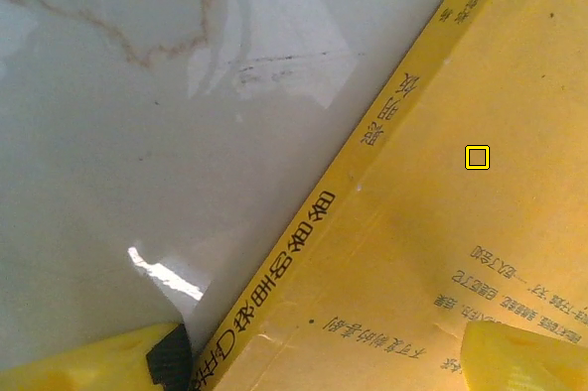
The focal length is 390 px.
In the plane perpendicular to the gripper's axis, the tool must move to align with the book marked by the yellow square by 3 cm right and 4 cm up.
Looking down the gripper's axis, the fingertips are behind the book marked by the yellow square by 1 cm.
